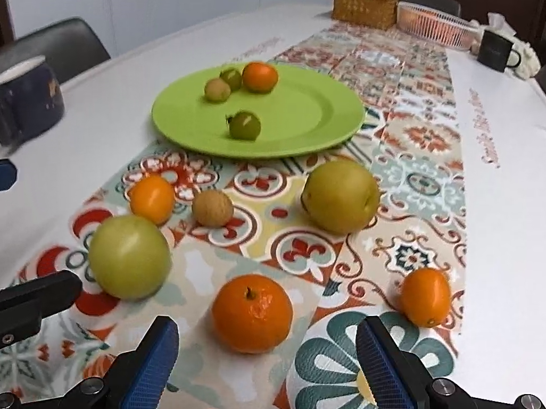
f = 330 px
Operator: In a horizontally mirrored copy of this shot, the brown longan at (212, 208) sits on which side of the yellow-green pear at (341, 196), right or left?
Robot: Right.
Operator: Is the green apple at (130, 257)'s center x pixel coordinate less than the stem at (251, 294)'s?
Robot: Yes.
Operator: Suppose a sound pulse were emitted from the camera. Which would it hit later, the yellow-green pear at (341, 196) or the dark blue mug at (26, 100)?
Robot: The dark blue mug.
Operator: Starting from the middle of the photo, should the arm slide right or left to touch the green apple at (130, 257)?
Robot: Left.
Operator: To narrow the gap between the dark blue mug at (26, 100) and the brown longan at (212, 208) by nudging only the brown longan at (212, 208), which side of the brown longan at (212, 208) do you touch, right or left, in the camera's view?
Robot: Right.
